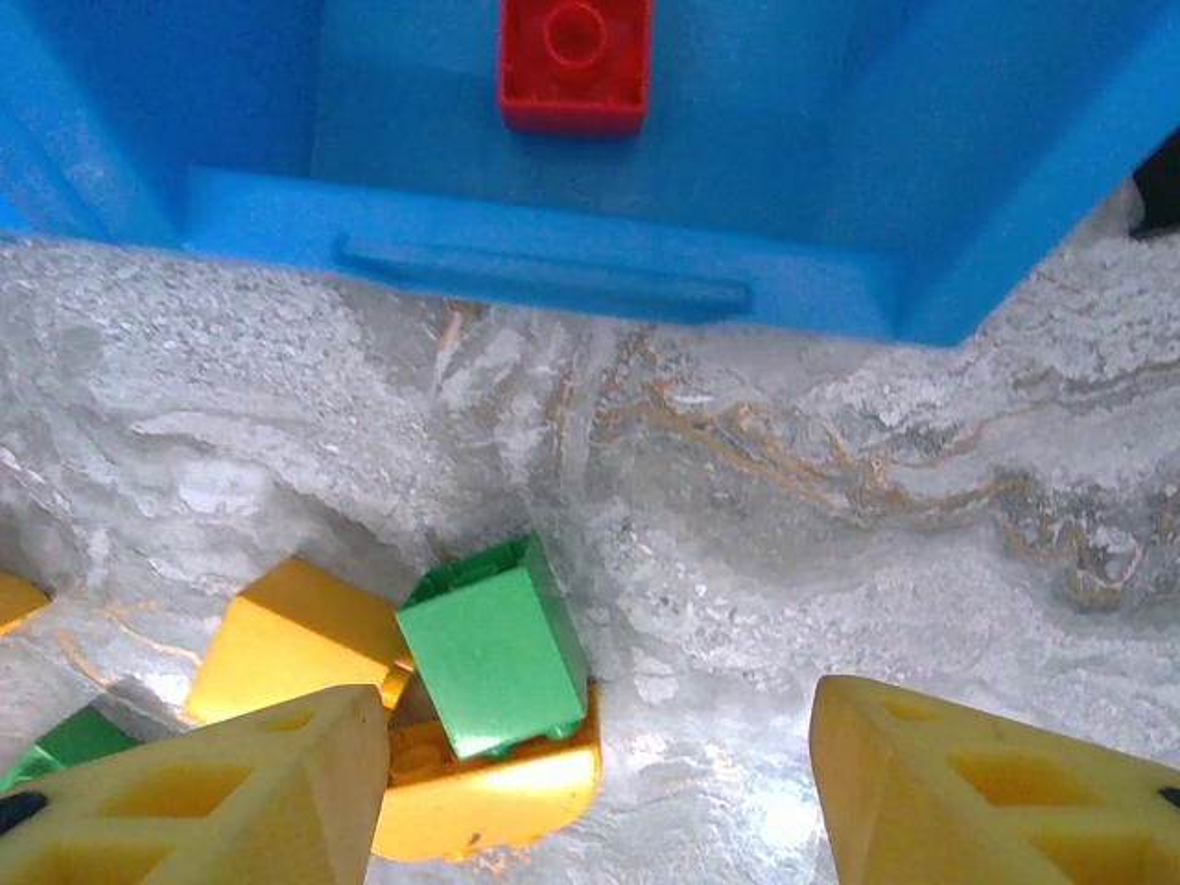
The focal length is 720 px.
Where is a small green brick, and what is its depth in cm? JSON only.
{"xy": [489, 635], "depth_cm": 16.0}
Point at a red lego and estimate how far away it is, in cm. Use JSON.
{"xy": [576, 56], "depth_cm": 15.6}
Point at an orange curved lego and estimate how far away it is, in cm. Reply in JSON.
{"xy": [448, 810], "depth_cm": 16.5}
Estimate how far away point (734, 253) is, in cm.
12.6
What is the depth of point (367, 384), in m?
0.18
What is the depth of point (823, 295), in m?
0.13
